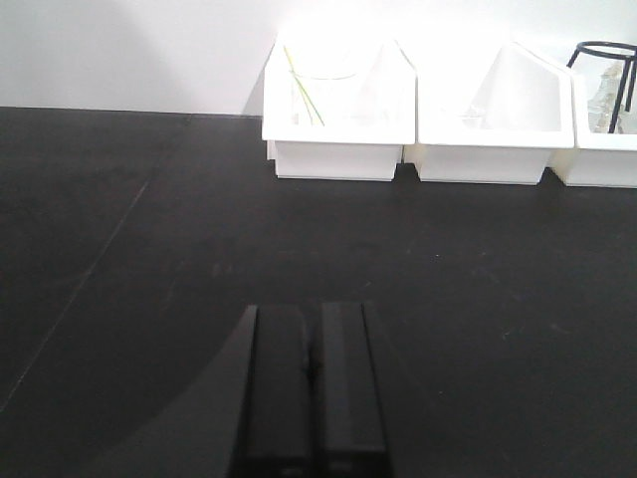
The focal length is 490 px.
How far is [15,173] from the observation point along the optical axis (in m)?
0.53

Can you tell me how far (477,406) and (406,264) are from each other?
13.9 cm

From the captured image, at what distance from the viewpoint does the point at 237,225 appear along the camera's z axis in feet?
1.48

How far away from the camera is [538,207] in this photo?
496 millimetres

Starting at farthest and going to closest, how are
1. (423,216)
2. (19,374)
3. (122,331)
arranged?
(423,216) → (122,331) → (19,374)

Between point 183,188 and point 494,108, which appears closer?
point 183,188

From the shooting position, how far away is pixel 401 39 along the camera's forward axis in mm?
658

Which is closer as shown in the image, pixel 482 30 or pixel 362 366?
pixel 362 366

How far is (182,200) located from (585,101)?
0.42 meters

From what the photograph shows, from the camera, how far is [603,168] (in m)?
0.52

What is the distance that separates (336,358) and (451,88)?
0.66 metres

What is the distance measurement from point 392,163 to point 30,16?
0.52m

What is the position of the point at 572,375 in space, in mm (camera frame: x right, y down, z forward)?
(165, 100, 311)

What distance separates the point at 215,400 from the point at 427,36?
0.66 meters

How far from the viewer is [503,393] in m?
0.30

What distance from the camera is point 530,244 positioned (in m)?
0.44

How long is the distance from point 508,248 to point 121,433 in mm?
333

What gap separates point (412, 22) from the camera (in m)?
0.65

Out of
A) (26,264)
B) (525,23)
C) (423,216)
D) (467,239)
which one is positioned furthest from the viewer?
(525,23)

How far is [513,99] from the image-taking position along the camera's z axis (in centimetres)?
60.9

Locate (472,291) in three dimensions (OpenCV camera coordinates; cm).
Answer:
(12.4, 5.8, 37.8)

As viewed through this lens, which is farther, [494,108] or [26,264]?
[494,108]

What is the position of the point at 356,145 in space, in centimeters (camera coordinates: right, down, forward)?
(4.8, -7.2, 50.3)
